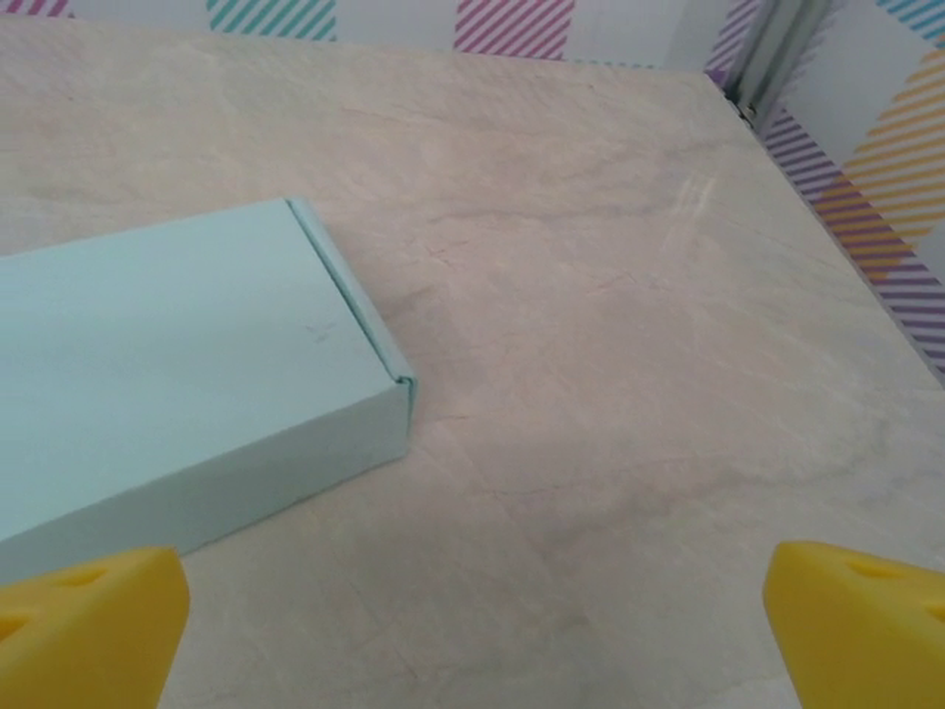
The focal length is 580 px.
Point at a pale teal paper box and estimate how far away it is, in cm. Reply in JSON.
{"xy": [204, 372], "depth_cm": 17.2}
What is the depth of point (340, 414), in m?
0.173
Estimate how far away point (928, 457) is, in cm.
24.3
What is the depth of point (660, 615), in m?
0.186
